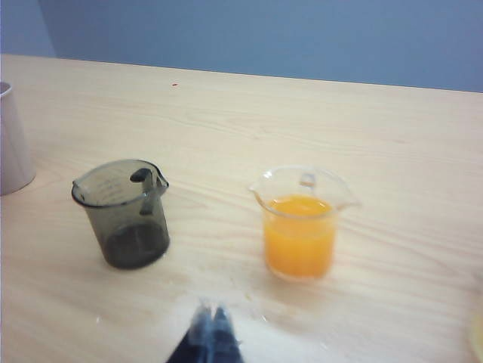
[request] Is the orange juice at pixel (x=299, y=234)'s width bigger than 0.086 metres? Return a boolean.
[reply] false
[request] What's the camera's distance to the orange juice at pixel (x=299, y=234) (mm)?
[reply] 220 millimetres
